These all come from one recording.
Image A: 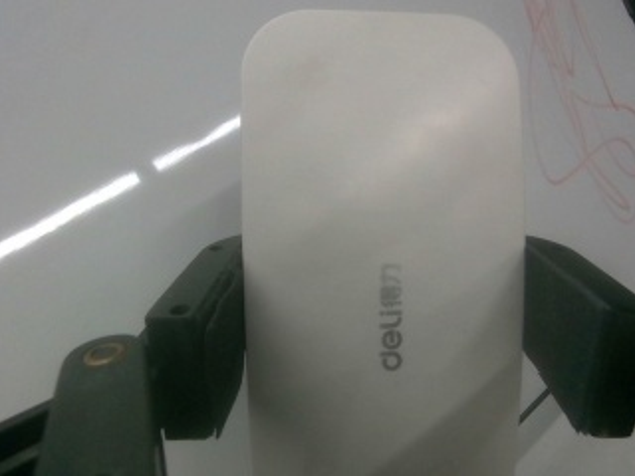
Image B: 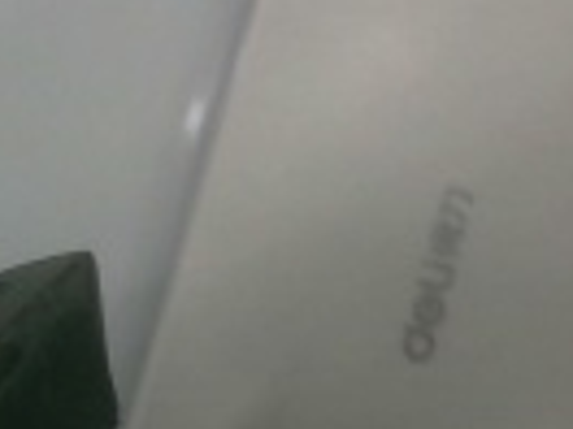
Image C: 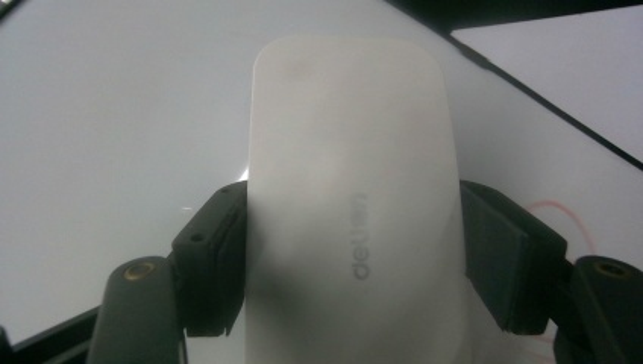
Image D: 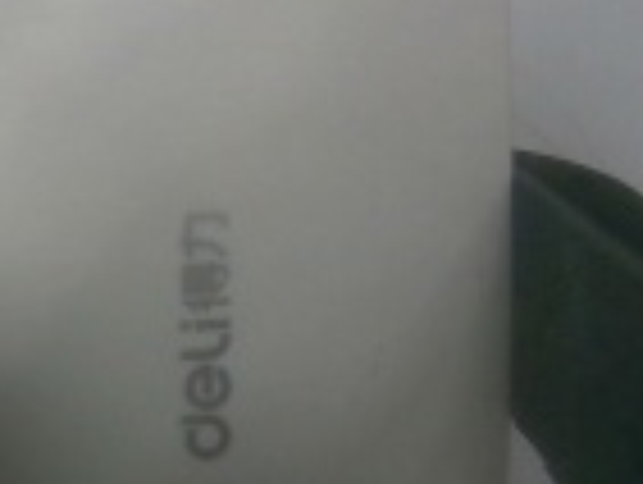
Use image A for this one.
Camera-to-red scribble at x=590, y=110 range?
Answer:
About 229 millimeters.
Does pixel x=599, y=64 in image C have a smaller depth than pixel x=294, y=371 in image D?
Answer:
No.
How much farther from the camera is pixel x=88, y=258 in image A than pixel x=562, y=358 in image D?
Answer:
54 millimeters.
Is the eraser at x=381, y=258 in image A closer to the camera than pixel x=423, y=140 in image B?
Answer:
Yes.
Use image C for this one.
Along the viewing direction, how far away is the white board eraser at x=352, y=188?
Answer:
About 92 millimeters.
